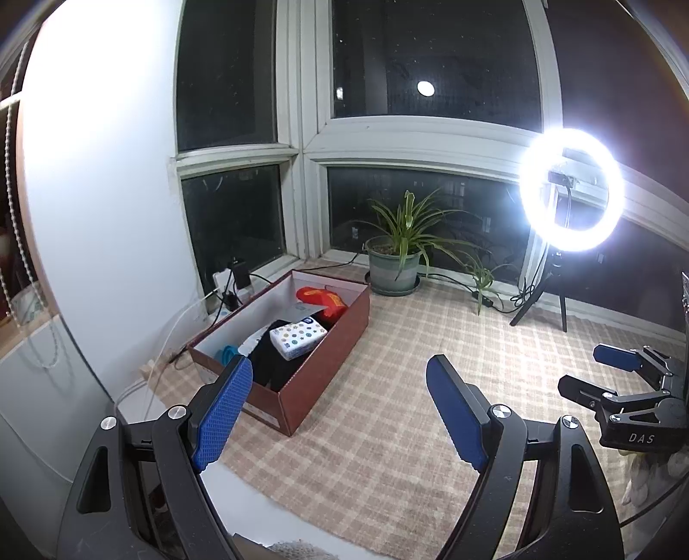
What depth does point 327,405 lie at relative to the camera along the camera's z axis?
0.387 m

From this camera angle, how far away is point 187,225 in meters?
0.473

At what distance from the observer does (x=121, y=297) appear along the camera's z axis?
35.8 cm

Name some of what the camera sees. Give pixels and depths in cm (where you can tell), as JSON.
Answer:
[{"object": "tripod", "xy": [555, 278], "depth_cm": 46.5}, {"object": "dark red box", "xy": [310, 381], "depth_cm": 35.4}, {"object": "potted plant", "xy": [396, 259]}, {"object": "white dotted pack", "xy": [298, 336], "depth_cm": 37.4}, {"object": "black cloth", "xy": [276, 364], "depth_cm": 35.7}]

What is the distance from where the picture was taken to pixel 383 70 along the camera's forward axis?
0.540 m

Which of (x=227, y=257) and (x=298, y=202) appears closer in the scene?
(x=227, y=257)

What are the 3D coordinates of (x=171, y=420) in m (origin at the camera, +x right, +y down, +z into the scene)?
(-0.055, 0.043, 0.065)

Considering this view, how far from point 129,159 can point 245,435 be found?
49.1 cm

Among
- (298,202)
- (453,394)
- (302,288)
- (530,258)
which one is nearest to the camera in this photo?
(453,394)

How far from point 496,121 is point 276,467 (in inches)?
32.25

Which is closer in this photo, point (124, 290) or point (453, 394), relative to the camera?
point (453, 394)

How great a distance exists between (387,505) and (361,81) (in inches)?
35.74

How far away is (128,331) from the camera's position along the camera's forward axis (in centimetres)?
37.7

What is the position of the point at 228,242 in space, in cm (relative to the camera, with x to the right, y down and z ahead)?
(-29.2, -11.5, 65.1)

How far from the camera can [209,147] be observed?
0.505 meters

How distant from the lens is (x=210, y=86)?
17.36 inches

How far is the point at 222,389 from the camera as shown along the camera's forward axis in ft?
0.279

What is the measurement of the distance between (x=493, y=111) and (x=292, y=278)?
0.651m
